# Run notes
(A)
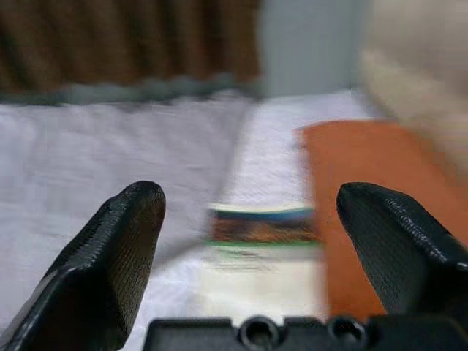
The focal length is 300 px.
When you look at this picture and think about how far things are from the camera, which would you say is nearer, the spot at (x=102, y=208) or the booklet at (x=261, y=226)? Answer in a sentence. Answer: The closer one is the spot at (x=102, y=208).
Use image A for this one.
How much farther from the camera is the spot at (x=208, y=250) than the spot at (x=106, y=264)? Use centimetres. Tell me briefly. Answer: 42.8 cm, approximately.
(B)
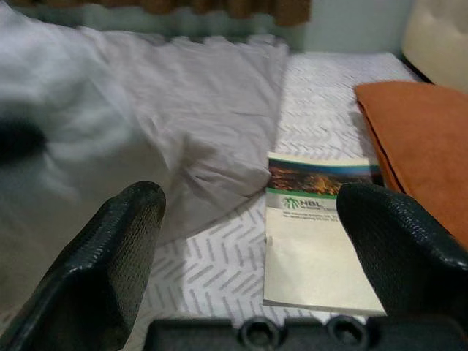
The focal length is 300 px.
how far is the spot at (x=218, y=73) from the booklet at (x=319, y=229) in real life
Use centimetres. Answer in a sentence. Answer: It comes to 55.4 cm.
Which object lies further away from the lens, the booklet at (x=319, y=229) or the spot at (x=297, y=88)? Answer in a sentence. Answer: The spot at (x=297, y=88) is deeper.
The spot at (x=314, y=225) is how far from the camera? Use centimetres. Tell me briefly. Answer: 42.8 cm from the camera.
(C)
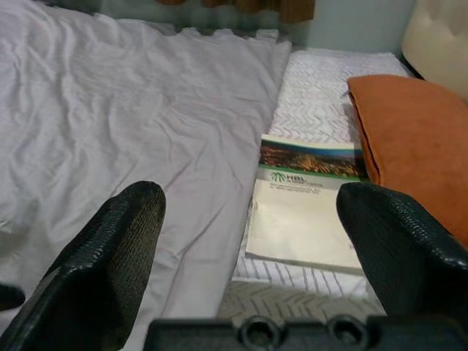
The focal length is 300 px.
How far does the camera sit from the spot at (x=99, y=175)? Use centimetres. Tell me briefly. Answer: 46.4 cm or so.
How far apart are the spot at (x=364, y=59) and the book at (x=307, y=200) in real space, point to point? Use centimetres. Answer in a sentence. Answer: My estimate is 76.8 cm.
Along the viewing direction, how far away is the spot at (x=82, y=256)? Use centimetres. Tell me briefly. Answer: Close to 6.0 cm.
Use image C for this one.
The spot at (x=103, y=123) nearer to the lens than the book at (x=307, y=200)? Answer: no
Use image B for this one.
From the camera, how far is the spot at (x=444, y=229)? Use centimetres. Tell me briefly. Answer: Roughly 6.6 cm from the viewpoint.
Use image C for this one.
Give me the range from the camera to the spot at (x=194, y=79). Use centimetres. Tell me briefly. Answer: About 78.5 cm.
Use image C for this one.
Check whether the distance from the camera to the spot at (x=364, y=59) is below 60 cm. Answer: no
